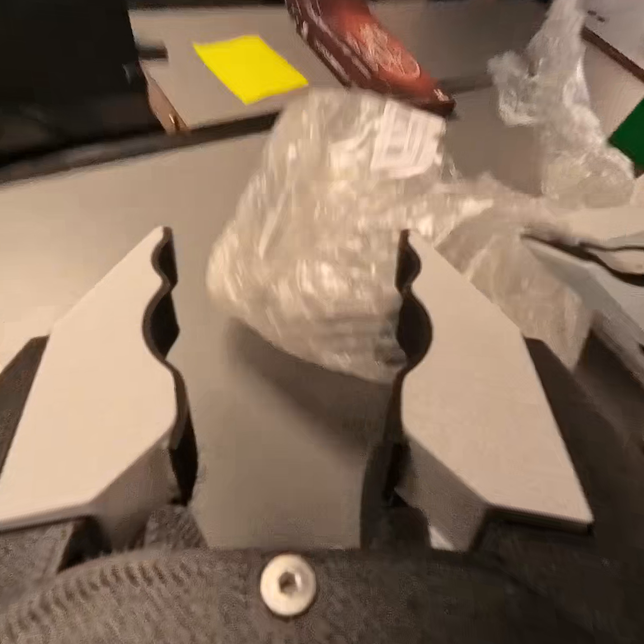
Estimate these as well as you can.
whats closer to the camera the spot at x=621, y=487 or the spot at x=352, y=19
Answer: The spot at x=621, y=487.
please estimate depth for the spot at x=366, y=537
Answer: ~22.8 centimetres.
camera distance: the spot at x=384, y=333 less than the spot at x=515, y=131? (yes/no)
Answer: Yes.
